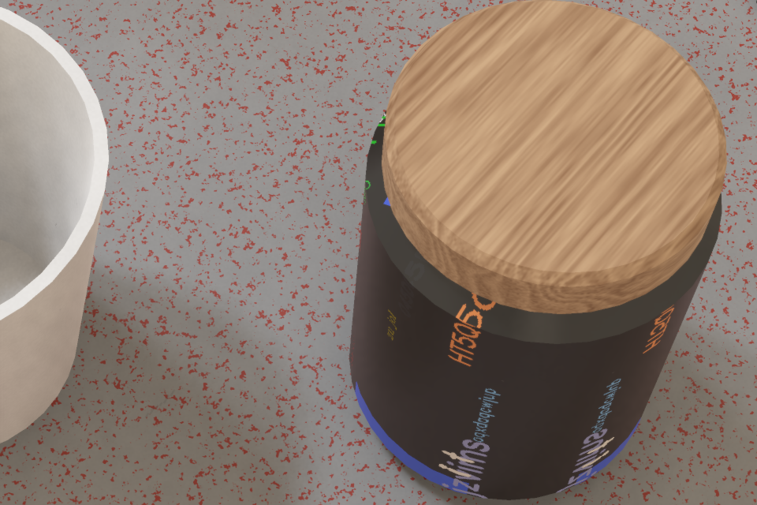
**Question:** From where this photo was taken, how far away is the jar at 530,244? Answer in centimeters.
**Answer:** About 35 cm

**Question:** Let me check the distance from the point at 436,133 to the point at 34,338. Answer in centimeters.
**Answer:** About 10 cm

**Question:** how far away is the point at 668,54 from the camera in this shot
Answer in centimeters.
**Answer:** About 37 cm

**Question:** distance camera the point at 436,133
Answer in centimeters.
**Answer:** About 36 cm

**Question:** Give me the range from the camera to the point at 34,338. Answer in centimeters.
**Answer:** About 39 cm

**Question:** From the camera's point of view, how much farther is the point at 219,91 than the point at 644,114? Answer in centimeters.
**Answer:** About 13 cm

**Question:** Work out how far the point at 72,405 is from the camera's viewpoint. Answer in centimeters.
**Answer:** About 44 cm

